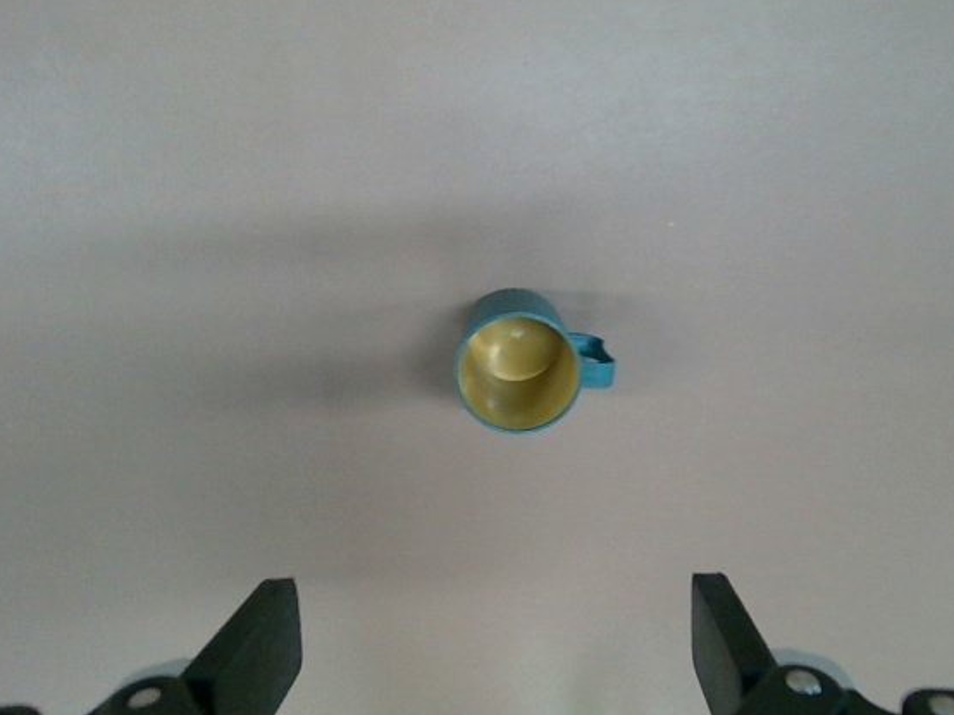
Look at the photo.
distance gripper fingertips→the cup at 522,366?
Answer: 0.349 m
